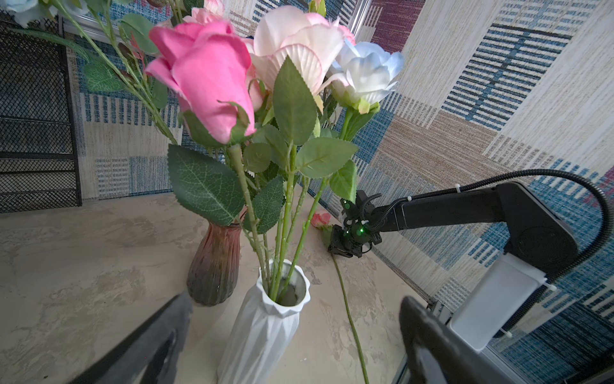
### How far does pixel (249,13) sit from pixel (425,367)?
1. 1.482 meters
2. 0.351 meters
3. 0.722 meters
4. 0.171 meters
3.

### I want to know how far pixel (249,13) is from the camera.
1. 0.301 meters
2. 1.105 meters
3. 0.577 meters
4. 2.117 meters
3.

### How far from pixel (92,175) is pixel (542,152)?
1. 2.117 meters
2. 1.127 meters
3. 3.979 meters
2.

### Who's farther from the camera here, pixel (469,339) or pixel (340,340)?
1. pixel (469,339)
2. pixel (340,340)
2.

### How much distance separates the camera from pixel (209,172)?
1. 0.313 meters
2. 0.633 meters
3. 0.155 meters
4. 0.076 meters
3.

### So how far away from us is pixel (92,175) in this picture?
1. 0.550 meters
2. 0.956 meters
1.

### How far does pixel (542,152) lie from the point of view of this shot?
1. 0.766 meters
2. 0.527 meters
2.

